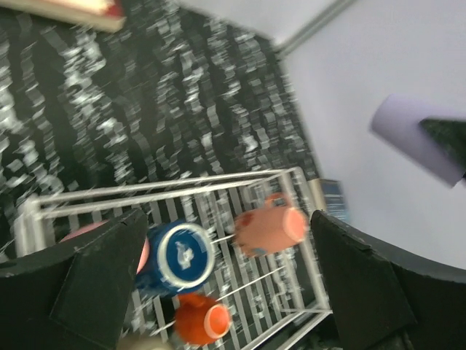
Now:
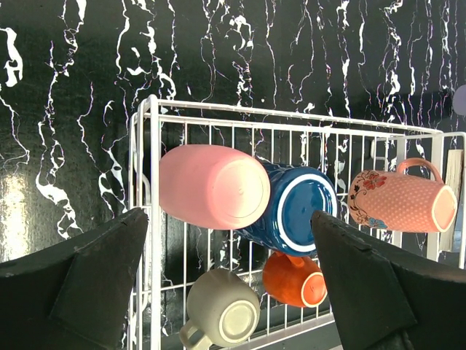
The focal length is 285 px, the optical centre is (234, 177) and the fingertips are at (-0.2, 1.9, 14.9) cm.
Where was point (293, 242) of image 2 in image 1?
[184, 281]
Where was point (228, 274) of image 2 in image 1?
[139, 335]
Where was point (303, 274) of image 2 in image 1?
[205, 310]
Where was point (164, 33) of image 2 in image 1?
[45, 143]
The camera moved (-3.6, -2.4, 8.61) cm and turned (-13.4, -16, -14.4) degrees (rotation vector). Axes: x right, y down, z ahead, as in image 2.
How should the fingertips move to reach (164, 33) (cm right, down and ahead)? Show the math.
Same point in image 1: (45, 143)
Lens distortion: small
With the camera's turn undone = (45, 143) rotated by (13.4, 16, 14.4) degrees = (156, 47)
Shift in y = 47 - 33 = 14 px
Pixels from centre = 47 - 177 = -130 px
Depth = (focal length · move down - pixels from centre · move ahead) / shift = (285 · (-2.4) - (-130) · 8.61) / 14 = (-684 - (-1119.3)) / 14 = 435.3 / 14 = 31.1 cm
Right of the camera = (x - centre x) · depth / focal length = (164 - 234) · 31.1 / 285 = -7.6 cm
Down from the camera = (y - centre y) · depth / focal length = (33 - 177) · 31.1 / 285 = -15.7 cm
Offset = (right, down, depth) - fingertips = (-7.6, -15.7, 31.1) - (-0.2, 1.9, 14.9) = (-7.4, -17.6, 16.2) cm
Between the fingers? no
